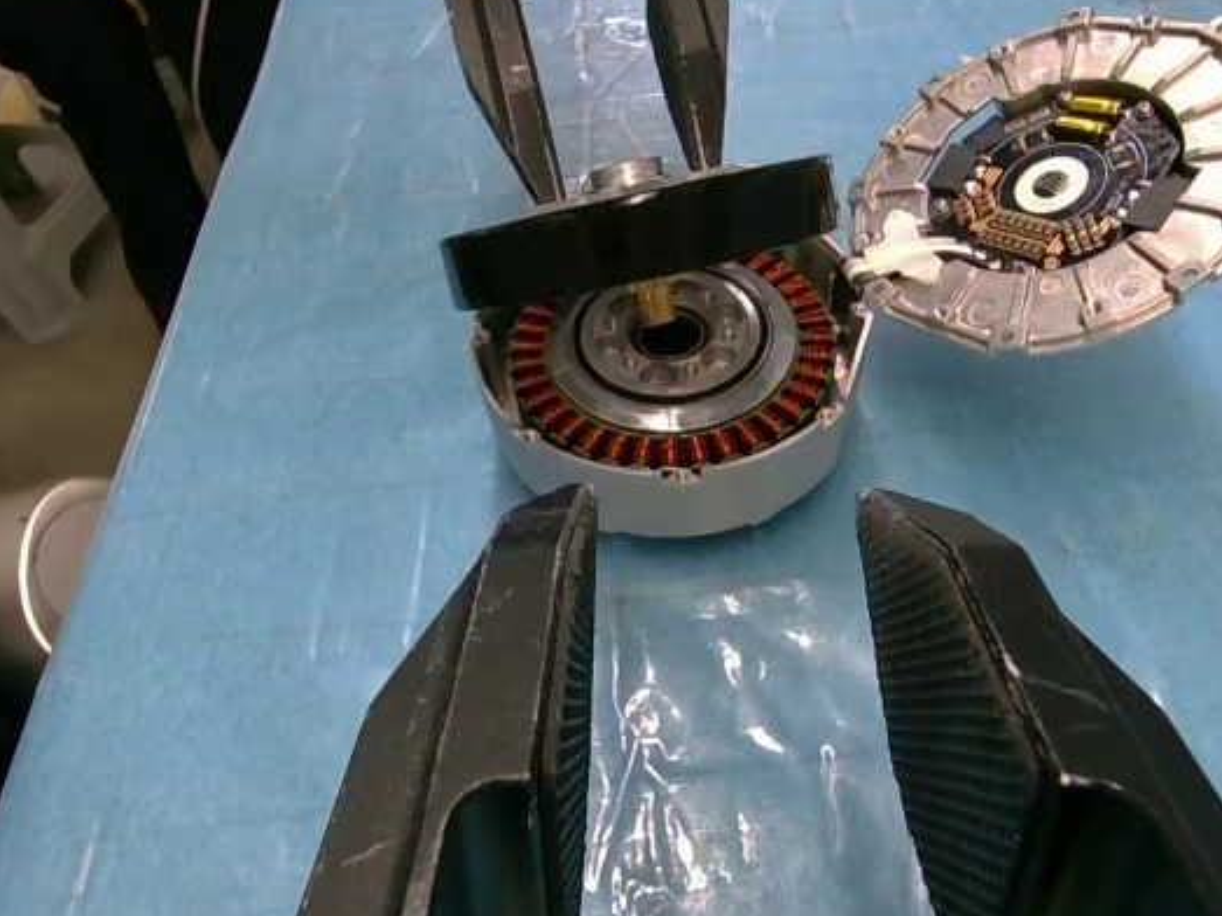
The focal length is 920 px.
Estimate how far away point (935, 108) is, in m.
0.224
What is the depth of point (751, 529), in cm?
22.5
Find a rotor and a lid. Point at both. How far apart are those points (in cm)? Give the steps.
Rotor: at (643, 239), depth ≈ 14.8 cm
Lid: at (1082, 174), depth ≈ 19.8 cm
Difference in the image plane ≈ 10.0 cm
Depth difference = 19.8 - 14.8 = 5.0 cm
Straight-line distance = √(difference in the image plane² + depth difference²) = √(10.0² + 5.0²) = 11.2 cm
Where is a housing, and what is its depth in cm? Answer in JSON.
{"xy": [667, 407], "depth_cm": 20.1}
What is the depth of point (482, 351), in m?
0.210
